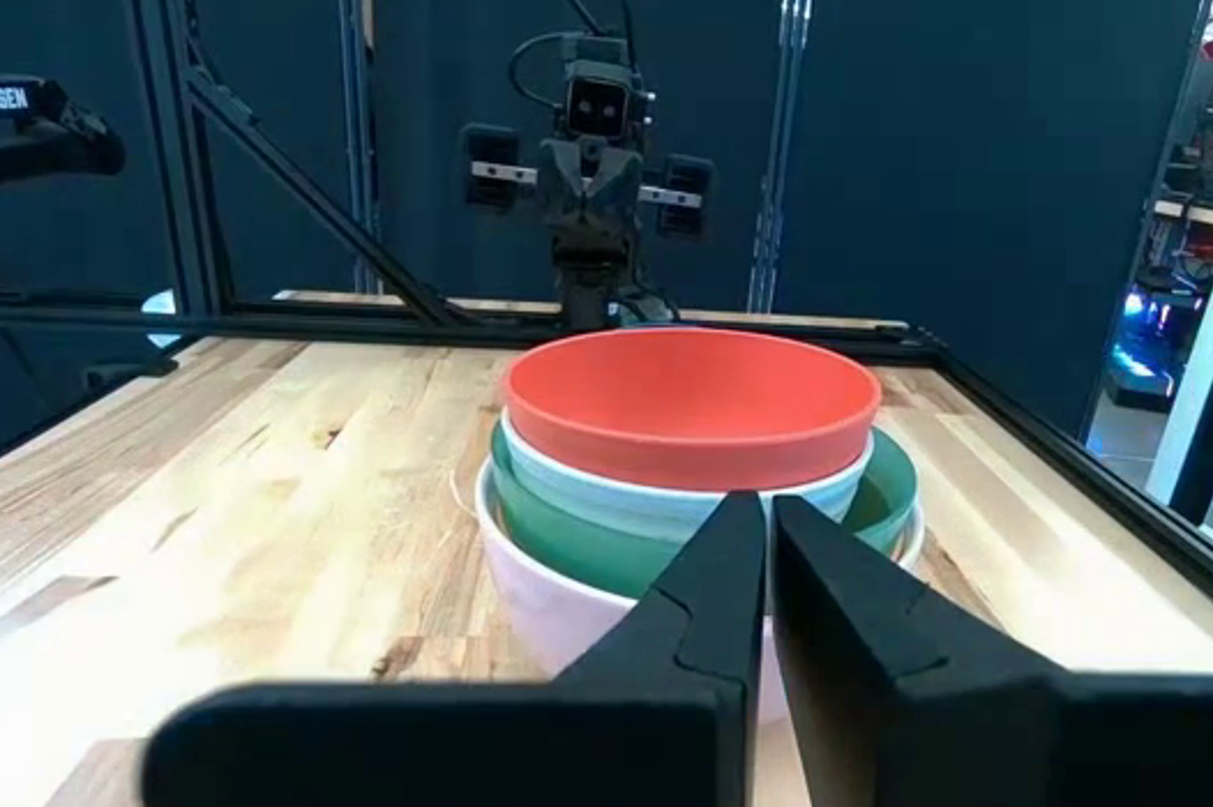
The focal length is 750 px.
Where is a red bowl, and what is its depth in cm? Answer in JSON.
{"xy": [720, 411], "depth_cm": 35.5}
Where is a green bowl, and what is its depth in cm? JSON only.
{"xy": [616, 561], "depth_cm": 23.8}
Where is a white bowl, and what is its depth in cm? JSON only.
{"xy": [566, 612], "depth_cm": 24.5}
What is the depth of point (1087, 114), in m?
1.613
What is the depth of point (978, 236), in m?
1.697
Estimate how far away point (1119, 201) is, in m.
1.695
